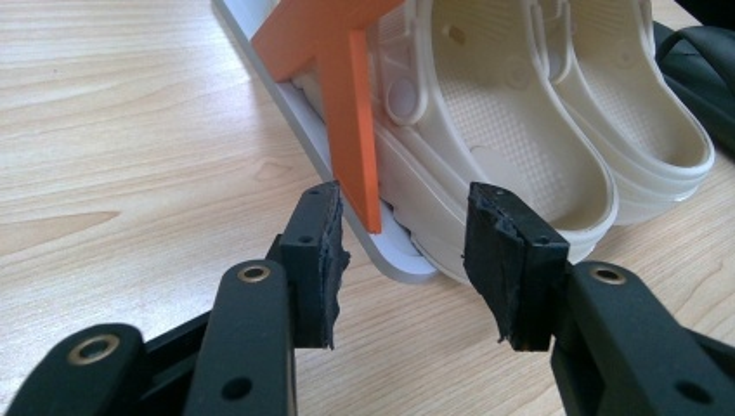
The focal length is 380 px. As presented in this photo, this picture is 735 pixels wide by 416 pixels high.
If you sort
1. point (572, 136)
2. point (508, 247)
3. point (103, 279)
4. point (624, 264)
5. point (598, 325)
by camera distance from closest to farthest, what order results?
point (598, 325)
point (508, 247)
point (103, 279)
point (572, 136)
point (624, 264)

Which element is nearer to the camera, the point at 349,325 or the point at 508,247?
the point at 508,247

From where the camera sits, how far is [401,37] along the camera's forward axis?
152 mm

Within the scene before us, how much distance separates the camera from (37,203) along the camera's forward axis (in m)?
0.163

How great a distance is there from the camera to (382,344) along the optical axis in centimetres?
17.0

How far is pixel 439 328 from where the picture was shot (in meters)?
0.181

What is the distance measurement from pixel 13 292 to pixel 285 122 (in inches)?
5.67

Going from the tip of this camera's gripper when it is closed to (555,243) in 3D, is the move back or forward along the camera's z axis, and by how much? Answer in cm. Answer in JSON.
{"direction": "back", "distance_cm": 3.5}

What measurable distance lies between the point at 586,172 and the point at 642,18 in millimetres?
128

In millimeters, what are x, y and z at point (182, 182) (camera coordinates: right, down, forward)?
(-92, -13, 186)

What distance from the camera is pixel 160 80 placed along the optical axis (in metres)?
0.214

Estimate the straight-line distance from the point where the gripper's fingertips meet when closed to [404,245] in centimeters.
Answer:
7.9

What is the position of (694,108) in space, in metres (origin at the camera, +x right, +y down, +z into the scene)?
(0.286, -0.088, 0.327)

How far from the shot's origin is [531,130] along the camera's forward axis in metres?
0.191

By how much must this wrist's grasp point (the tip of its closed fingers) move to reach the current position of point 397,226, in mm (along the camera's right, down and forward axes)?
(6, 7, 81)

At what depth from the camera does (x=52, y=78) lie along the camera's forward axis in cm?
19.7

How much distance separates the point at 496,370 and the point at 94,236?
0.192 meters

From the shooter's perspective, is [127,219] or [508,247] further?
[127,219]

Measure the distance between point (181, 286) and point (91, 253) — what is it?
0.132 ft

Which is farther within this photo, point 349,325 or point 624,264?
point 624,264

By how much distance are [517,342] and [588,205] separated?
0.361 ft

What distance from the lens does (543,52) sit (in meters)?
0.187

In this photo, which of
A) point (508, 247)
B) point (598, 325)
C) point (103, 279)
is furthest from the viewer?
point (103, 279)

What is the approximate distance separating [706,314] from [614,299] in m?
0.240

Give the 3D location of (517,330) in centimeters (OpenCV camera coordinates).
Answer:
(3.3, 2.7, 8.3)

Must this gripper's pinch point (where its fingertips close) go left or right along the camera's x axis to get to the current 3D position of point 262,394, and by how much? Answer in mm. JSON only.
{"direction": "left", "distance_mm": 24}

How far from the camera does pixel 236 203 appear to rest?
0.615ft
